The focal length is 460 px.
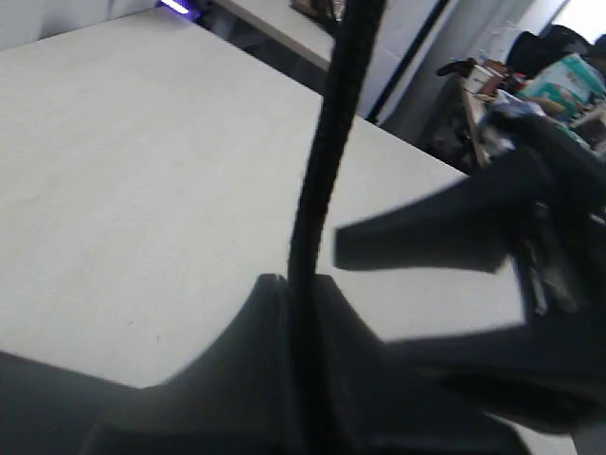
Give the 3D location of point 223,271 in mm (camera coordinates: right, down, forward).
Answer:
(-70, 59, 423)

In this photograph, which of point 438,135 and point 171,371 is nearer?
point 171,371

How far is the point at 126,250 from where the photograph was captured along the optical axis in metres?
0.390

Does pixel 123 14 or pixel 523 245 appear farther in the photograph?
pixel 123 14

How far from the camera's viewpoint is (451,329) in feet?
1.656

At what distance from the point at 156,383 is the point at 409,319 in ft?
0.888

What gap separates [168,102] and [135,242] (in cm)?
27.2

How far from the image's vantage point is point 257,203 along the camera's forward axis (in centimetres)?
52.9

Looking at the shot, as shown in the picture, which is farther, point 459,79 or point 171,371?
point 459,79

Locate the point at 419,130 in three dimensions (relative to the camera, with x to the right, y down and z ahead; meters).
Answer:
(0.746, -0.479, 2.946)

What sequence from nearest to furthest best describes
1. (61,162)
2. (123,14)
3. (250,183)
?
(61,162) < (250,183) < (123,14)

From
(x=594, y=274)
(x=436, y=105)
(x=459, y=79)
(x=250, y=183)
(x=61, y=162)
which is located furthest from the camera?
(x=436, y=105)

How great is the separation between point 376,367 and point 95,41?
2.317ft

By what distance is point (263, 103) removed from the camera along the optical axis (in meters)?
0.754

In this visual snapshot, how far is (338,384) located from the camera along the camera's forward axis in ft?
0.221

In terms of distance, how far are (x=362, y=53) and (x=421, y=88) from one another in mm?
2832

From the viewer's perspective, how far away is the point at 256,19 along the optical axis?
46.59 inches

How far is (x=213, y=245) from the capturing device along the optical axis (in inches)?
17.45

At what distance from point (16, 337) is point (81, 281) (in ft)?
0.201

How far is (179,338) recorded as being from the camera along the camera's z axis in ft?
1.141

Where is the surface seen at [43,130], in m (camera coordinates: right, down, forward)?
(-0.253, -0.074, 0.461)

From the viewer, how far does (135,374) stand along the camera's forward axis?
31.3cm

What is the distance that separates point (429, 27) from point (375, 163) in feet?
1.146
